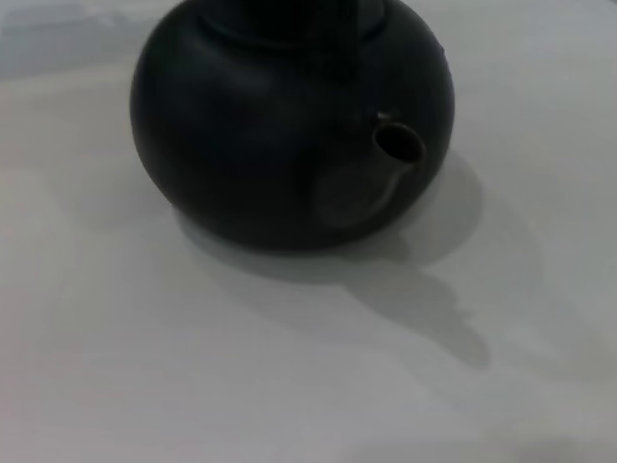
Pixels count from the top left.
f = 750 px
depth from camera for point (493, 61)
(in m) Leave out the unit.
0.442

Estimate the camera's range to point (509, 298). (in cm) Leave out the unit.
28.8

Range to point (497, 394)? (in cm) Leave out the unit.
25.2

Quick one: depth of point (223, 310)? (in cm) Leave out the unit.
28.3

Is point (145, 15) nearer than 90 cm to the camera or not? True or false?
true

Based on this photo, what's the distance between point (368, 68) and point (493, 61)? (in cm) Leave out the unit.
20.6

